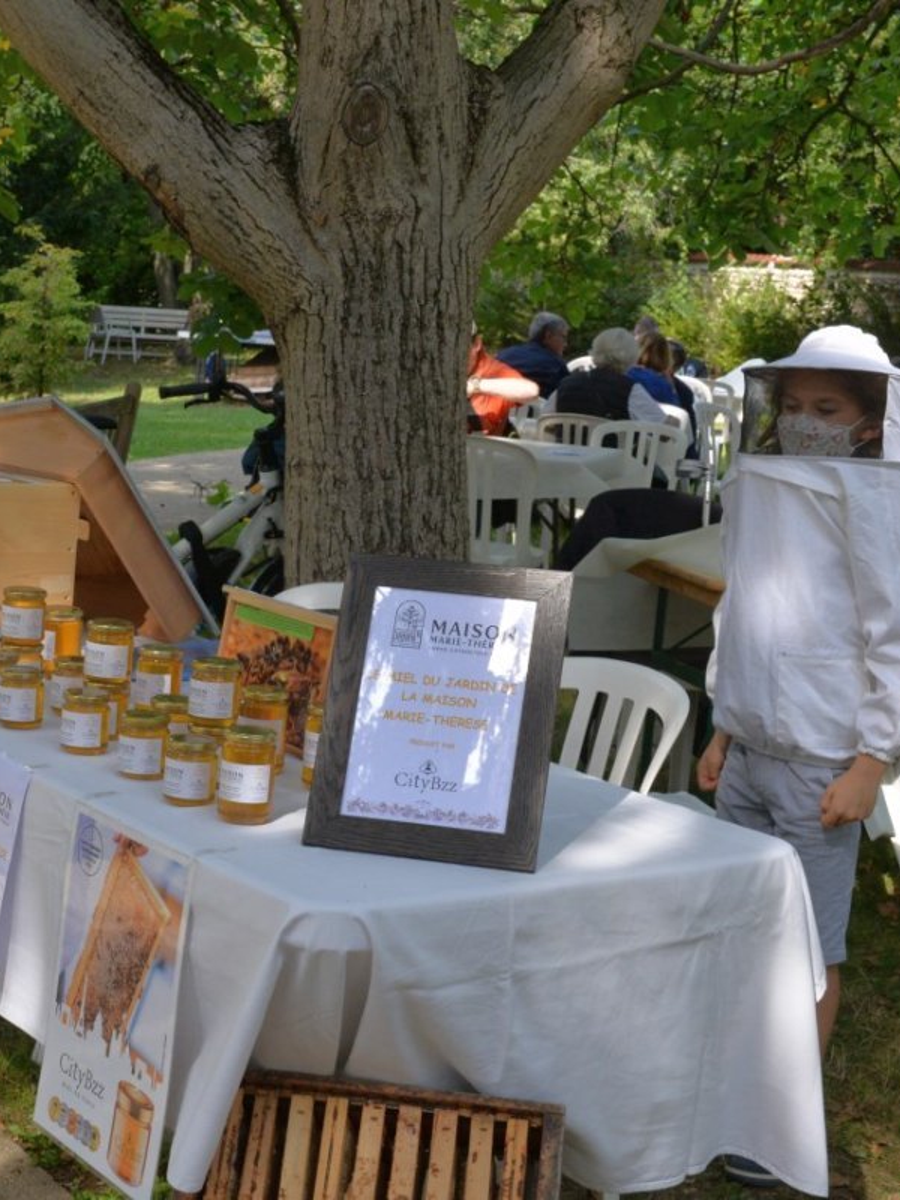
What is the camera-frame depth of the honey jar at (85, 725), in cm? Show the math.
Edges: (85, 687), (85, 755)
Actual span across the line of sight ≈ 12.1 cm
Apparent span = 755 − 687 = 68 px
Focal length ≈ 1800 px
Depth = focal length × actual span ÷ apparent span = 1800 × 12.1 ÷ 68 = 320.3 cm
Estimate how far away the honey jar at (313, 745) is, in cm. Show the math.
Edges: (316, 704), (305, 784)
Actual span across the line of sight ≈ 13.6 cm
Apparent span = √((316 − 305)² + (784 − 704)²) = 81 px
Depth = focal length × actual span ÷ apparent span = 1800 × 13.6 ÷ 81 = 302.2 cm
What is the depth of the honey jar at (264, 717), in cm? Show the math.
Edges: (284, 689), (278, 770)
Actual span across the line of sight ≈ 13.3 cm
Apparent span = √((284 − 278)² + (770 − 689)²) = 81 px
Depth = focal length × actual span ÷ apparent span = 1800 × 13.3 ÷ 81 = 295.6 cm
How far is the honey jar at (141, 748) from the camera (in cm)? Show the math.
Edges: (140, 706), (140, 780)
Actual span across the line of sight ≈ 12.3 cm
Apparent span = 780 − 706 = 74 px
Depth = focal length × actual span ÷ apparent span = 1800 × 12.3 ÷ 74 = 299.2 cm
